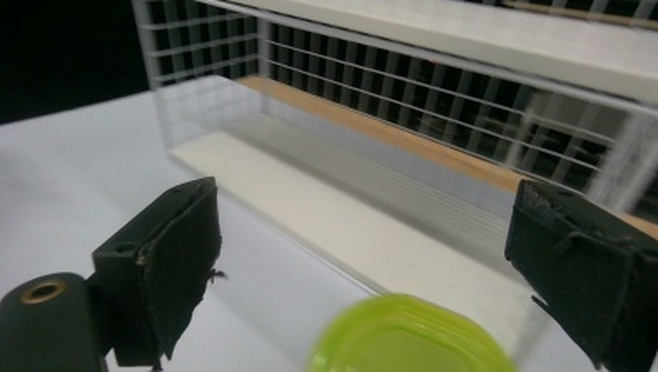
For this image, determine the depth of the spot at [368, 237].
32.2 centimetres

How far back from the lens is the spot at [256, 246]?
32.5 centimetres

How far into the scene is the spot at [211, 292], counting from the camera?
28.0 centimetres

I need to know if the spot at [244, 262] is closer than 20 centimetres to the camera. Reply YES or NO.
NO

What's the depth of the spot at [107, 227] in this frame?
32.8 centimetres

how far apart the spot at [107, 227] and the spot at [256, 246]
13.8 centimetres

